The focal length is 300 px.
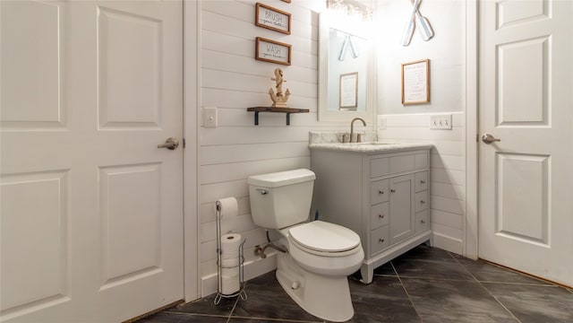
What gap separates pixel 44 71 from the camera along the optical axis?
4.28ft

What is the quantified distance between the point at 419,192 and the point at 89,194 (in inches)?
87.7

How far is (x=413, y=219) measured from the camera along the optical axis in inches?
91.4

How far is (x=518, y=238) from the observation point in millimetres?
2094

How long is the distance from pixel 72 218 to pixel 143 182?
34 cm

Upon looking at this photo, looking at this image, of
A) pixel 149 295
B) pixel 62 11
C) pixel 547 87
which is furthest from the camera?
pixel 547 87

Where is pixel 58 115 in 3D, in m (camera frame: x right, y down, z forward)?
(-1.03, -0.21, 1.34)

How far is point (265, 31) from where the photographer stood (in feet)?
6.61

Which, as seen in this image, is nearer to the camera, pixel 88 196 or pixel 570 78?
pixel 88 196

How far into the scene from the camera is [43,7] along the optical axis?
129 cm

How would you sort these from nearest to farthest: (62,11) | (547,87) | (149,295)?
1. (62,11)
2. (149,295)
3. (547,87)

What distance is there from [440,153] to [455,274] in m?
0.95

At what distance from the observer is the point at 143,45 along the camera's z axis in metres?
1.55

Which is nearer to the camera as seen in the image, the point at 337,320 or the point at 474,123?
the point at 337,320

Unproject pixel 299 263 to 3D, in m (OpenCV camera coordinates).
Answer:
(0.07, 0.56, 1.64)

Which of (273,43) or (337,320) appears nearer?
(337,320)

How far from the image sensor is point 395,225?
2146mm

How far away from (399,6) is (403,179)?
1592 mm

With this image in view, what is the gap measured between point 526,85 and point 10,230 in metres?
2.99

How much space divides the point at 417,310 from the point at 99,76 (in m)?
2.03

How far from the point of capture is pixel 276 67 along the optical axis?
2.10m

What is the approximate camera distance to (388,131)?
2814 millimetres

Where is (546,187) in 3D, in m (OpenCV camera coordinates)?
(1.70, 0.17, 1.95)
